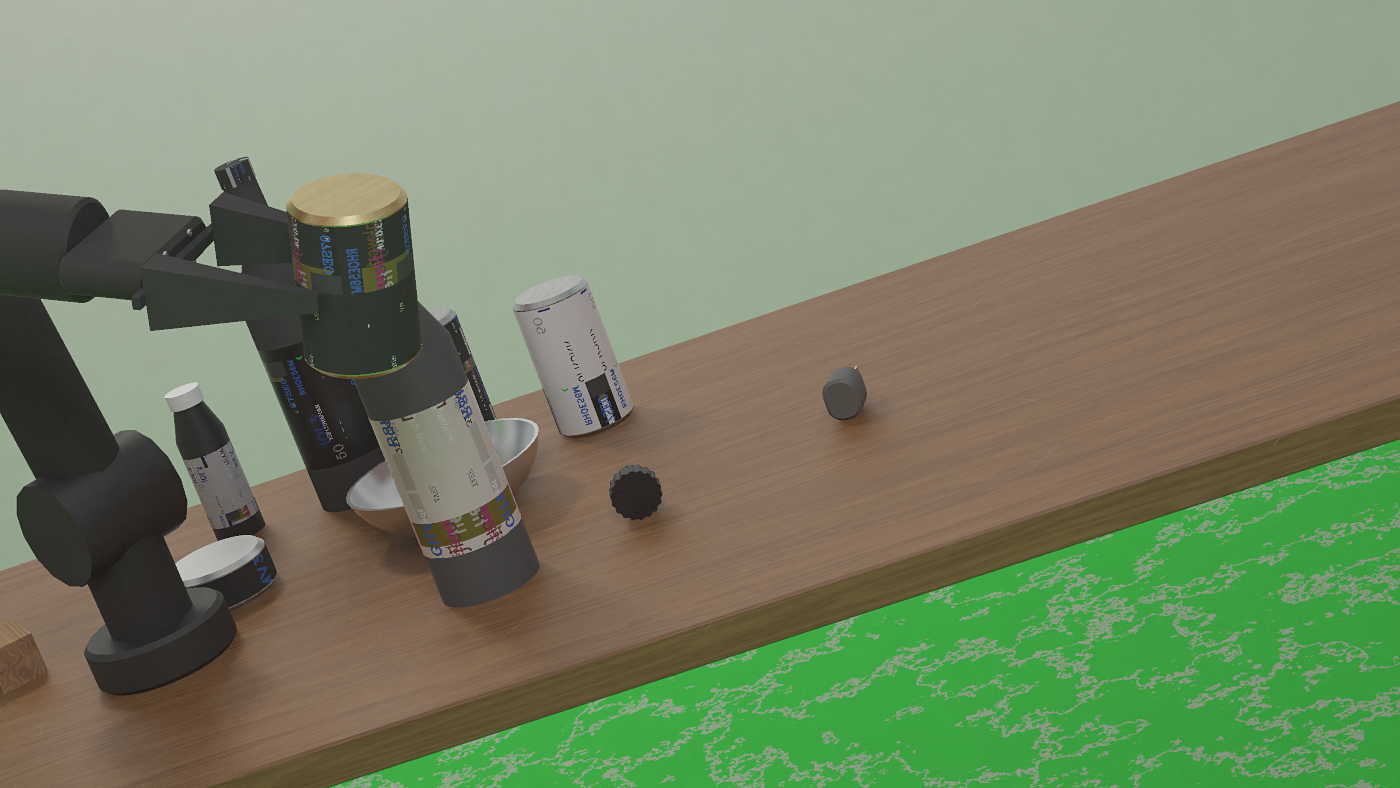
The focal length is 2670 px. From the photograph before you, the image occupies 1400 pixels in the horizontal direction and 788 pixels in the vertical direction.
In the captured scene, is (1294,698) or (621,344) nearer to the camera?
(1294,698)

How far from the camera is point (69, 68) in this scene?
434.1 cm

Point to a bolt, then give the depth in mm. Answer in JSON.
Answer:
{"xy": [635, 492], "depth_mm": 1960}

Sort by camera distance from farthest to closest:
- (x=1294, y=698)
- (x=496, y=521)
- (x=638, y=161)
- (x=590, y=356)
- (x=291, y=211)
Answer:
(x=638, y=161)
(x=1294, y=698)
(x=590, y=356)
(x=496, y=521)
(x=291, y=211)

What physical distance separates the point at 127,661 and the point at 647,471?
40.9cm

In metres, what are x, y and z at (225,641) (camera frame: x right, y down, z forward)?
(-0.356, 0.186, 2.003)

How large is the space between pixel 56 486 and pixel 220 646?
17.3cm

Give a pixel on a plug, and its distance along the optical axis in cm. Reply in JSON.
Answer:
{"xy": [844, 393], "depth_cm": 200.9}

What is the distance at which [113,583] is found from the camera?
1975 millimetres

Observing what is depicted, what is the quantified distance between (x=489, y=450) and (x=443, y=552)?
3.15 inches

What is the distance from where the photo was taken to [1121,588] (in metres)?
3.416

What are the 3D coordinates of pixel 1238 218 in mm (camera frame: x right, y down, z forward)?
(435, -142, 2156)

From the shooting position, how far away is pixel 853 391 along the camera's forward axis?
6.585 ft

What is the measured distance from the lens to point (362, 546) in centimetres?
212.9

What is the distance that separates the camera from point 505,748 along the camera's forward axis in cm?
360.3

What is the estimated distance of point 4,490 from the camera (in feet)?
15.211

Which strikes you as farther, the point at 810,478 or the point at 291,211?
the point at 810,478

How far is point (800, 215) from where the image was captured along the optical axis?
4246mm

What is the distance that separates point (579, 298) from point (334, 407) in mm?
226
